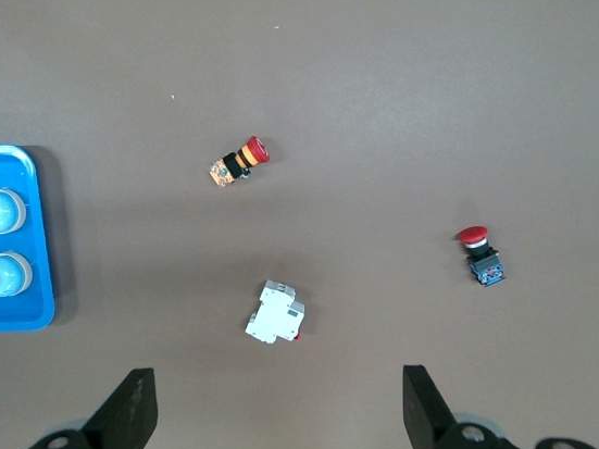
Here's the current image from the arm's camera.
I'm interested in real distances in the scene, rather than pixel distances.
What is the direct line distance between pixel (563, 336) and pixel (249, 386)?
They're about 18.7 inches apart.
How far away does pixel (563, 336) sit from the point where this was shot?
Around 24.0 inches.
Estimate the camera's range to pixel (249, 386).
The camera is 25.3 inches from pixel (249, 386).
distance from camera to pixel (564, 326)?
Roughly 23.9 inches from the viewpoint.
